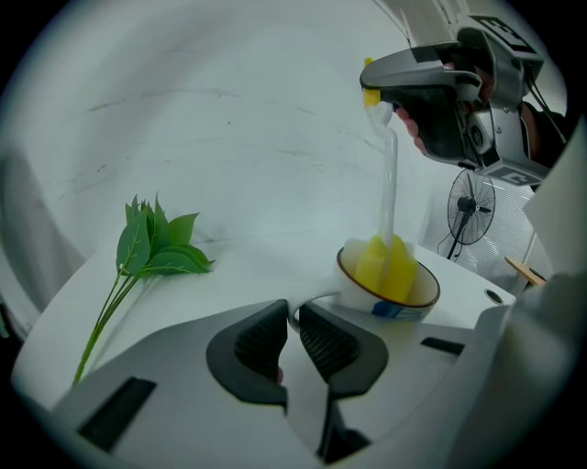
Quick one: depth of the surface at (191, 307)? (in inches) 5.9
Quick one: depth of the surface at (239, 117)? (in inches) 8.8
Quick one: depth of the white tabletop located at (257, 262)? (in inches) 10.0
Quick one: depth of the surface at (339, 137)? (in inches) 13.6
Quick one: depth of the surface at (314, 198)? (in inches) 14.8
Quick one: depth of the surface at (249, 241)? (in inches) 12.4
